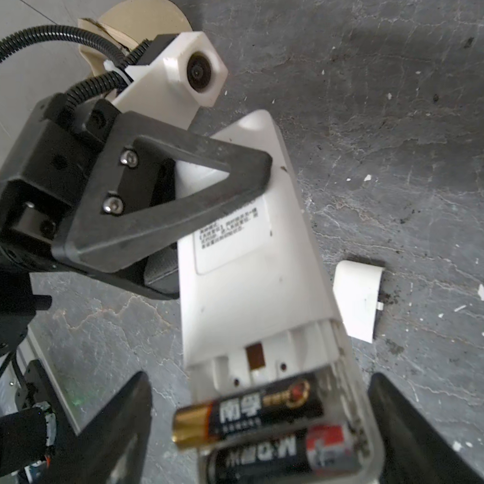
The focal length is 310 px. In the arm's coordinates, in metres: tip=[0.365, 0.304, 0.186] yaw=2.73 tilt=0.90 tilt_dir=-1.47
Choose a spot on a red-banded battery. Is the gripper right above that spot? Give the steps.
Red-banded battery: at (286, 457)
Spot straight below the gripper: (256, 385)
Gap right in the image ~ 0.014 m
Gap up in the image ~ -0.012 m
Image right, in the arm's axes = (cos(yaw), sin(yaw)) = (cos(2.73), sin(2.73)) = (-0.916, 0.400)
Image up, in the arm's axes = (-sin(yaw), cos(yaw)) = (-0.400, -0.916)
Move = gap right * image right + gap up * image up = 0.014 * (-0.916, 0.400) + (-0.012) * (-0.400, -0.916) = (-0.008, 0.017) m
Target = tip + move = (0.365, 0.304) + (-0.008, 0.017) = (0.357, 0.321) m
Distance to move = sqrt((-0.008)**2 + 0.017**2) = 0.019 m
Lined up (within 0.02 m)? 0.019 < 0.02, so yes
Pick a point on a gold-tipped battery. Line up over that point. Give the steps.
Gold-tipped battery: at (248, 410)
Spot straight below the gripper: (256, 385)
Gap right in the image ~ 0.003 m
Gap up in the image ~ -0.003 m
Image right, in the arm's axes = (cos(yaw), sin(yaw)) = (cos(2.73), sin(2.73)) = (-0.916, 0.400)
Image up, in the arm's axes = (-sin(yaw), cos(yaw)) = (-0.400, -0.916)
Move = gap right * image right + gap up * image up = 0.003 * (-0.916, 0.400) + (-0.003) * (-0.400, -0.916) = (-0.002, 0.004) m
Target = tip + move = (0.365, 0.304) + (-0.002, 0.004) = (0.363, 0.308) m
Distance to move = sqrt((-0.002)**2 + 0.004**2) = 0.004 m
Lined up already (within 0.02 m)? 0.004 < 0.02, so yes
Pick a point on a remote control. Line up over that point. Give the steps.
Remote control: at (248, 268)
Spot straight below the gripper: (256, 385)
Gap right in the image ~ -0.001 m
Gap up in the image ~ 0.033 m
Image right, in the arm's axes = (cos(yaw), sin(yaw)) = (cos(2.73), sin(2.73)) = (-0.916, 0.400)
Image up, in the arm's axes = (-sin(yaw), cos(yaw)) = (-0.400, -0.916)
Move = gap right * image right + gap up * image up = -0.001 * (-0.916, 0.400) + 0.033 * (-0.400, -0.916) = (-0.012, -0.031) m
Target = tip + move = (0.365, 0.304) + (-0.012, -0.031) = (0.353, 0.273) m
Distance to move = sqrt((-0.012)**2 + (-0.031)**2) = 0.033 m
Lined up already (within 0.02 m)? 0.033 >= 0.02, so no
